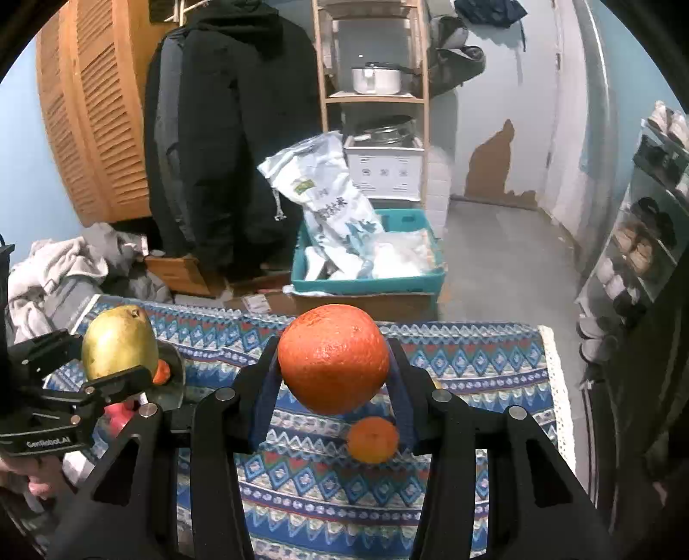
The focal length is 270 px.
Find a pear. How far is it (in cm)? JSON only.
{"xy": [120, 339], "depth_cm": 12.8}
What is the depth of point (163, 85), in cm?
44.4
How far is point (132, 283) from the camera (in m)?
0.87
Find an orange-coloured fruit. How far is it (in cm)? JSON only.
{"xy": [333, 358], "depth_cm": 9.1}
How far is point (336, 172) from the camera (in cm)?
62.9
